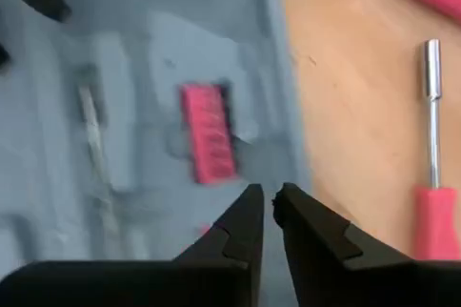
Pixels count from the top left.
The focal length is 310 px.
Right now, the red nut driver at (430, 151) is 5 in from the gripper tips.
